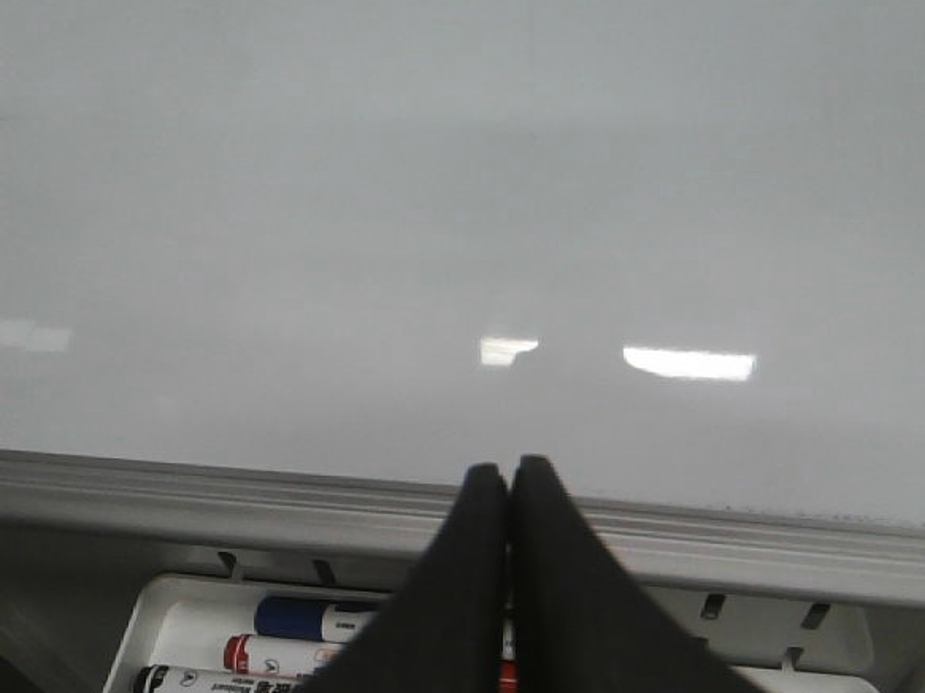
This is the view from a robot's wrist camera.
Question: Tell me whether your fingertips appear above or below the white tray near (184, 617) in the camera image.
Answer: above

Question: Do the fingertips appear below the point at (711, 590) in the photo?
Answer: no

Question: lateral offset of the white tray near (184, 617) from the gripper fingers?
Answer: 143 mm left

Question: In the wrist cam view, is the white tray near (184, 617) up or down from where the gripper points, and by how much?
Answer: 178 mm down

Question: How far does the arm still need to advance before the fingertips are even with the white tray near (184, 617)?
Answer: 179 mm

